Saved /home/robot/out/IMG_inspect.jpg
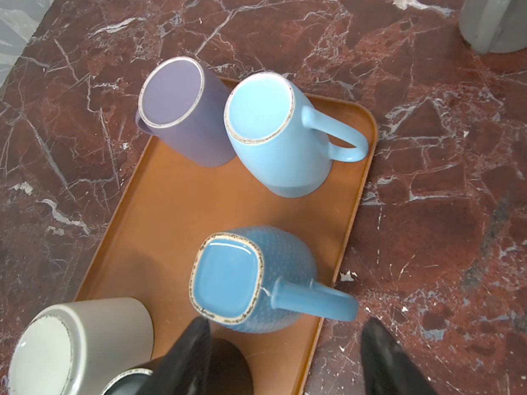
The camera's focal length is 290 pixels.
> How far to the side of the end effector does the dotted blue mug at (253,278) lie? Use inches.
Left 0.6 inches.
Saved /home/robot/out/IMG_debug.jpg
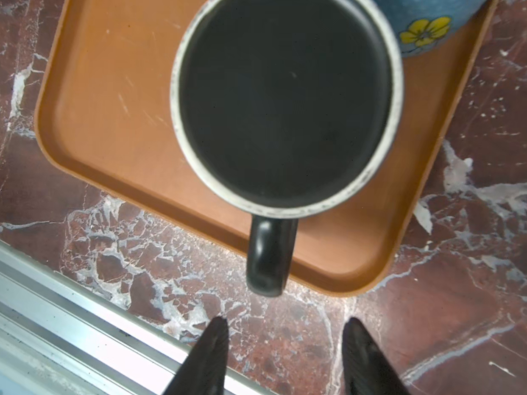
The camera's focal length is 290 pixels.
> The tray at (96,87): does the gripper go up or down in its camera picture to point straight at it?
Up.
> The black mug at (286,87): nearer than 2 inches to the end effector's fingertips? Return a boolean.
False
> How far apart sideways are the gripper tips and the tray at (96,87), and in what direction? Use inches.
Left 5.4 inches.
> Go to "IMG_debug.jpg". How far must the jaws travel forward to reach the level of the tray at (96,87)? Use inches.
6.2 inches.
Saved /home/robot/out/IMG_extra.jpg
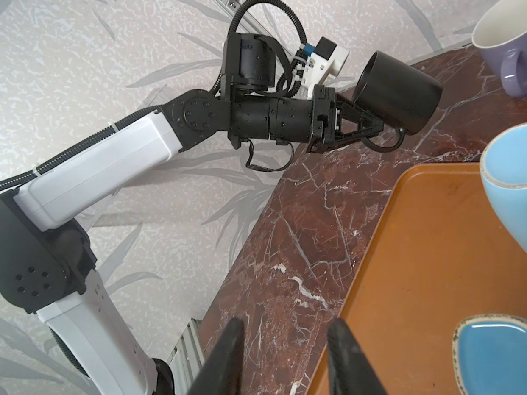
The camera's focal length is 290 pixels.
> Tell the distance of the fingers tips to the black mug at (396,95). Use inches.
13.7 inches.
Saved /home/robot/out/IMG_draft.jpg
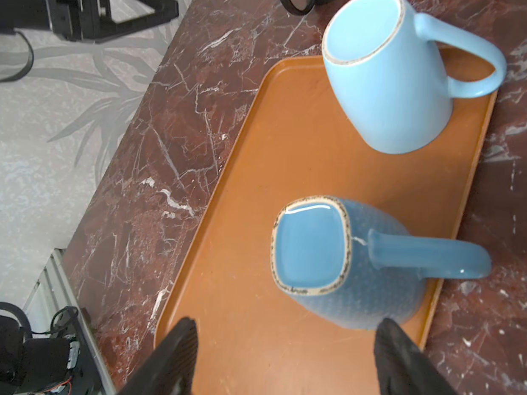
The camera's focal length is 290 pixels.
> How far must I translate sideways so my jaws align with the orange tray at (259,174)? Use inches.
Left 0.9 inches.
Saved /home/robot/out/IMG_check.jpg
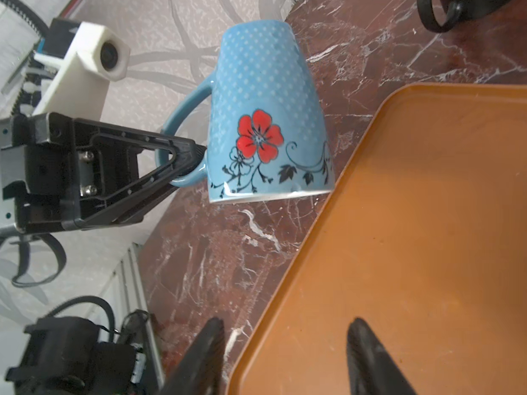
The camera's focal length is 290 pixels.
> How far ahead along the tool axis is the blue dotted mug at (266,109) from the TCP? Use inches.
3.8 inches.
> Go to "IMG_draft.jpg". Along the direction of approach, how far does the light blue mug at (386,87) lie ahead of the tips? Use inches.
5.1 inches.
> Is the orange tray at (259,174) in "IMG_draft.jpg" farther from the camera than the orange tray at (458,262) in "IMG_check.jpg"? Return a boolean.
True
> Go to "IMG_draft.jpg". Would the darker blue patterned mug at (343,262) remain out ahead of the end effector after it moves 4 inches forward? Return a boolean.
False
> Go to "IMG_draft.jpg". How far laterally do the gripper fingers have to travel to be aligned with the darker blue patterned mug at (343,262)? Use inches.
Right 1.3 inches.
